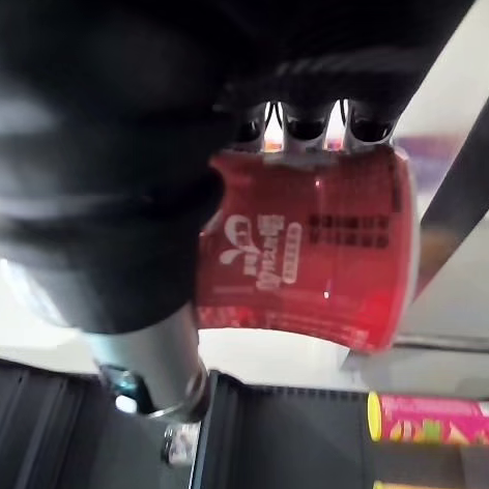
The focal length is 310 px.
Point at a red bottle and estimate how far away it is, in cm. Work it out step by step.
Location: (310, 248)
Edge pixels: (301, 333), (317, 153)
Apparent size = sqrt((317 - 301)**2 + (333 - 153)**2) = 181 px
Real size ~ 5.5 cm
Distance from the camera = focal length * real size / apparent size = 310 * 5.5 / 181 = 9.4 cm
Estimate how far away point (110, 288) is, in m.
0.061
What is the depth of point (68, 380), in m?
0.725
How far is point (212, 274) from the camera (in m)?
0.089
